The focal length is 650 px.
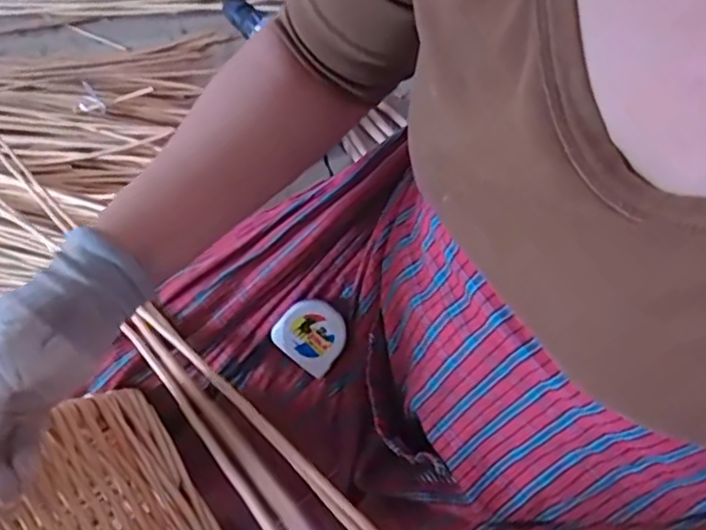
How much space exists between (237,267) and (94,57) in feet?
2.330

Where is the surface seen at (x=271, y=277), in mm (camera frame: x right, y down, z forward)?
(-65, 10, 517)

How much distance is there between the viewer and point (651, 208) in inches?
8.66

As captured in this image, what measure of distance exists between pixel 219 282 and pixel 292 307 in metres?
0.065

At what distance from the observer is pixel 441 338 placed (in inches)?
16.50

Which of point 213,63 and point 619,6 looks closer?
point 619,6

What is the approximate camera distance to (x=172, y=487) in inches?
18.74

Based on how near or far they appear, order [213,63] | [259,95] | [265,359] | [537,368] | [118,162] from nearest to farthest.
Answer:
[537,368] → [259,95] → [265,359] → [118,162] → [213,63]

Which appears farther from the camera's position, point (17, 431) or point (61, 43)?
point (61, 43)

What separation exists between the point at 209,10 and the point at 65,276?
0.855 metres

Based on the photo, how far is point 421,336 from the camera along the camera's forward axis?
436 mm

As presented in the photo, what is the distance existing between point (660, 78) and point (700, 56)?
0.015 metres

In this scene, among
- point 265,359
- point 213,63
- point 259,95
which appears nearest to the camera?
point 259,95

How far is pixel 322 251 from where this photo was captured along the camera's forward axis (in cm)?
51.9

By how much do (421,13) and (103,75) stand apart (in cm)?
84.0

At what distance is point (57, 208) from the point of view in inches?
37.69

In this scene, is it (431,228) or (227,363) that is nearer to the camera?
(431,228)

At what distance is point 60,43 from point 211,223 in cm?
83.8

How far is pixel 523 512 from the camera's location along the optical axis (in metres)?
0.428

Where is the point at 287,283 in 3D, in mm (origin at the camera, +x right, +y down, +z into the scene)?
(-53, 15, 517)

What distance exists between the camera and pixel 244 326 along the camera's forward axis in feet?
1.682

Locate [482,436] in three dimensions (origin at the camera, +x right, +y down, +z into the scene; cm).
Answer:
(8.6, 11.4, 42.9)

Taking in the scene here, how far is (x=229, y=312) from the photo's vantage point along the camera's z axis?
51.3 cm
